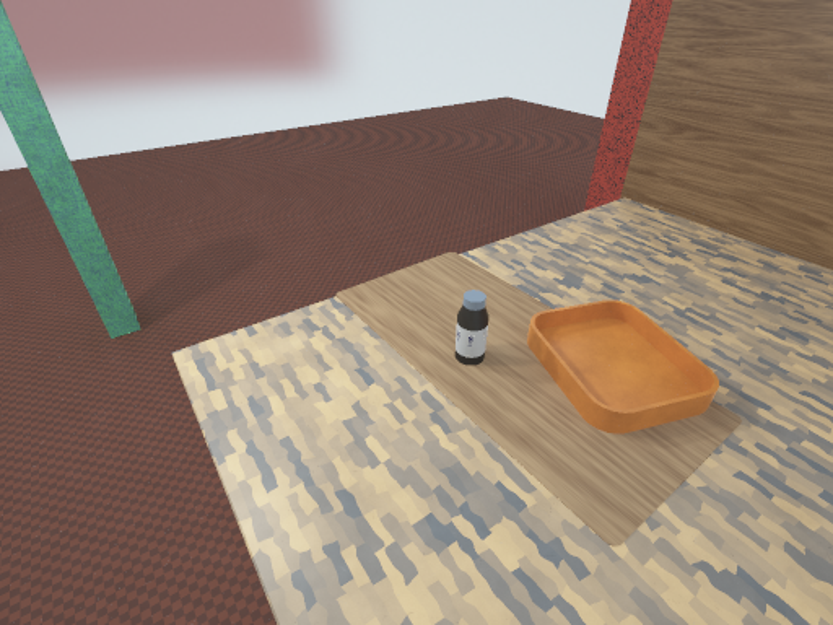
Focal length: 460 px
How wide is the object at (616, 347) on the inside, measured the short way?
About 17 centimeters.
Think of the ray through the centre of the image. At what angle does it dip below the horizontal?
About 35 deg.
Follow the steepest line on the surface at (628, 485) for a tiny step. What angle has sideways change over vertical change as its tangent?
About 90 deg.
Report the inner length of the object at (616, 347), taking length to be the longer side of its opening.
About 20 centimeters.
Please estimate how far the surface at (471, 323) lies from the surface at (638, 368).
About 25 centimeters.
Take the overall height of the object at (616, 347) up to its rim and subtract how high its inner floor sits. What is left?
About 3 centimeters.
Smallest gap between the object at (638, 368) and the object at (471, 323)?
About 7 centimeters.
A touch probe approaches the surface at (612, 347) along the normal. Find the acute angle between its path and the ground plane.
About 90 deg.
